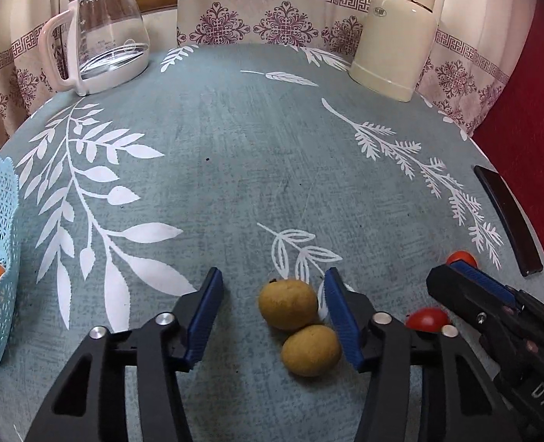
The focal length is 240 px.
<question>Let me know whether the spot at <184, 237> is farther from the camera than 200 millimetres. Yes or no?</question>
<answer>No</answer>
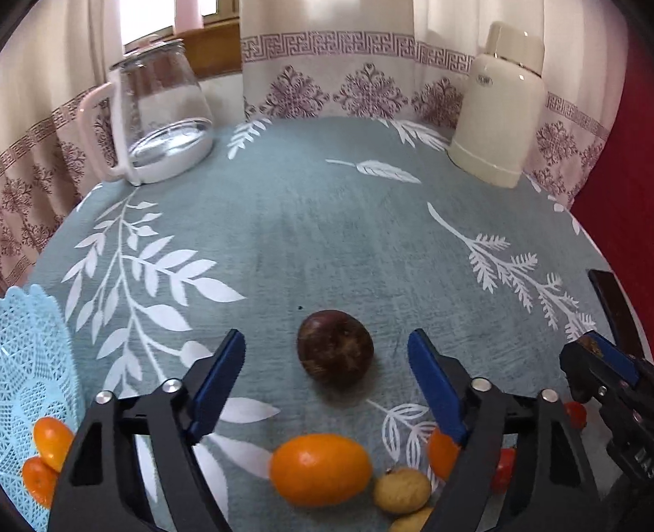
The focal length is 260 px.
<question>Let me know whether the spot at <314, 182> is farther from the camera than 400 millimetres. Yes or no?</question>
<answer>No</answer>
